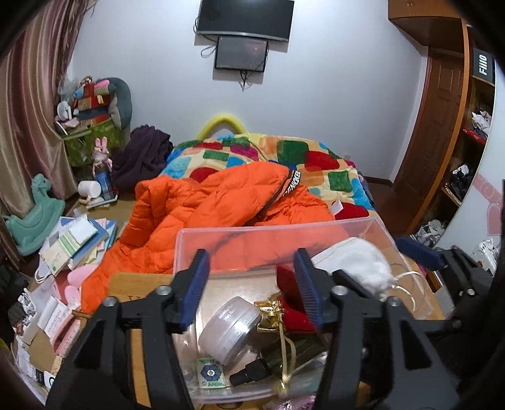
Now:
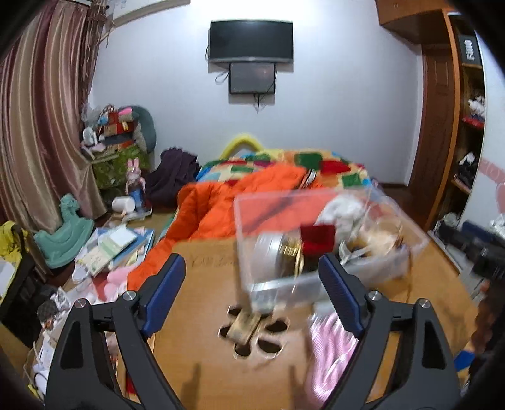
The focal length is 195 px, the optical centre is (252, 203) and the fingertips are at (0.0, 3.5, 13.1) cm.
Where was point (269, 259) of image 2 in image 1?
[223, 344]
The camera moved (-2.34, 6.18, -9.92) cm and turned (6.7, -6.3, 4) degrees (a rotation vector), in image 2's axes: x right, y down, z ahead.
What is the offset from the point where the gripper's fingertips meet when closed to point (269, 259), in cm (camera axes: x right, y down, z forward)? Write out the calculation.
In image 1: (223, 344)
Lens distortion: too large to triangulate
Depth by eye ≈ 20.6 cm
Right of the camera ≈ 1.8 cm
Down from the camera ≈ 6.1 cm
Offset = (right, down, depth) - fingertips = (1.8, 6.1, 20.6) - (0.0, 3.5, 13.1) = (1.8, 2.6, 7.5) cm
Between the fingers? no
